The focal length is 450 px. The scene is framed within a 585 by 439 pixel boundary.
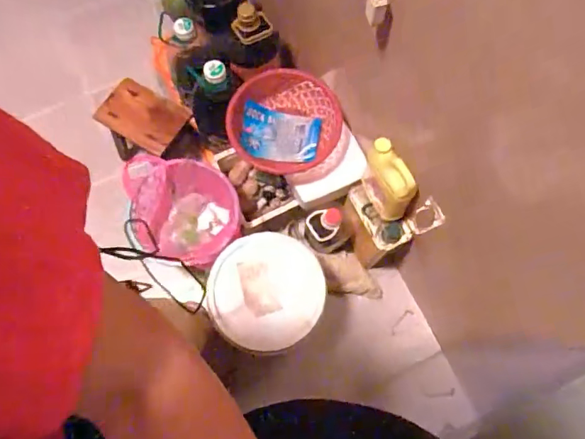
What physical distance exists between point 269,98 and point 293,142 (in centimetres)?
14.3

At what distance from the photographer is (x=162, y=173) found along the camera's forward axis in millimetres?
1158

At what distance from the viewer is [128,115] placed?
133.8cm

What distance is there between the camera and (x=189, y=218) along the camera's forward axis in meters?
1.198

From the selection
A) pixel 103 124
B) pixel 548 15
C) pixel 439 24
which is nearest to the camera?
pixel 548 15

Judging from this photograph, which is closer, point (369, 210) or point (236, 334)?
point (236, 334)

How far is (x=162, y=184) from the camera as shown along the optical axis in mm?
1169

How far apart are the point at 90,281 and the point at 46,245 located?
30mm

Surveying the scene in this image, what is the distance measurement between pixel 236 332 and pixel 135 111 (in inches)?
30.22

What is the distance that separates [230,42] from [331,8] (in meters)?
0.360

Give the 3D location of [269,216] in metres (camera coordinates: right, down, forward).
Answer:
(-0.060, -0.008, 1.198)

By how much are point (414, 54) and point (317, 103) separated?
0.275 m

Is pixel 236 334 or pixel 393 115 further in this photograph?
pixel 393 115

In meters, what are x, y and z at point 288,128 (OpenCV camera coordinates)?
(-0.012, -0.244, 1.200)

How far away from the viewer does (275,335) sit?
956mm

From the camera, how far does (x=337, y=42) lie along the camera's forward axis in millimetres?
1179

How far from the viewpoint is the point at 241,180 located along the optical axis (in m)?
1.308

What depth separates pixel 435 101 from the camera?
1.184m

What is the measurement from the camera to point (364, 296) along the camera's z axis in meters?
1.260

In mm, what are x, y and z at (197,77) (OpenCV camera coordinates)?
(-258, -385, 1215)

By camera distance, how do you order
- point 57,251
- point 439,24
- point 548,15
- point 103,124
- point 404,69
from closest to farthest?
point 57,251
point 548,15
point 439,24
point 404,69
point 103,124

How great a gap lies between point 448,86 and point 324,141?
346 millimetres

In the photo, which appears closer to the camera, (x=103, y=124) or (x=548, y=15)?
(x=548, y=15)
